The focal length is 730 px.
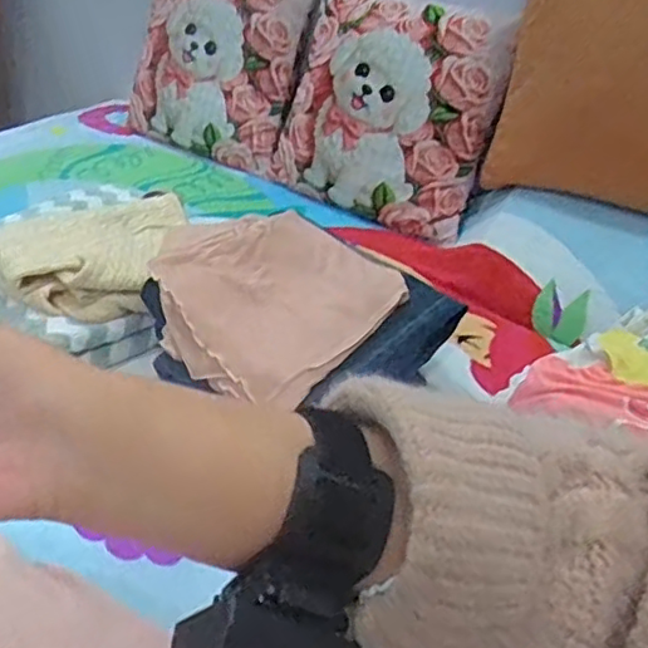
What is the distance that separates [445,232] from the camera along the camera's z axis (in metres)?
1.095

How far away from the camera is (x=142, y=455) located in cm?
22.3

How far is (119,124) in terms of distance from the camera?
1.425 metres

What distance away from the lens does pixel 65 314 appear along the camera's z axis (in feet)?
2.689

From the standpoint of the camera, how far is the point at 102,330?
2.709 ft

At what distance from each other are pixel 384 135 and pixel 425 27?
0.157 m

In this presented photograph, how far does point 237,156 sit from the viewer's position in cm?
128.2

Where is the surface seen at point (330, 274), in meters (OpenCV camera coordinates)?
(0.007, -0.054, 0.794)

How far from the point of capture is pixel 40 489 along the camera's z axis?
220 mm

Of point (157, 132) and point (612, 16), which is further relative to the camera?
point (157, 132)

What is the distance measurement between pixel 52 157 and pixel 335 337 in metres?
0.828

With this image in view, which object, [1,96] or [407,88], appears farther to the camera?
[1,96]

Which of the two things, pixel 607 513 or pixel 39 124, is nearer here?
pixel 607 513

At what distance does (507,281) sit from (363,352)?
29.5 centimetres

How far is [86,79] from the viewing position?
69.96 inches

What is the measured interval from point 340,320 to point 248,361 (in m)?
0.107

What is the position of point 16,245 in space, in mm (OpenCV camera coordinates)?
(-362, -93, 845)

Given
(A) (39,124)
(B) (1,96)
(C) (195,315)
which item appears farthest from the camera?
(B) (1,96)

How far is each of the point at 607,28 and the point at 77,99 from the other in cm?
132.3

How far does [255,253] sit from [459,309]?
230 mm

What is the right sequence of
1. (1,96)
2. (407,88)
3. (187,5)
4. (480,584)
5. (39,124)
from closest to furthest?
(480,584), (407,88), (187,5), (39,124), (1,96)

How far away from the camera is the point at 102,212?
93.2 cm

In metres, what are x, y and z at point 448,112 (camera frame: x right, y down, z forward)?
(0.174, -0.295, 1.022)
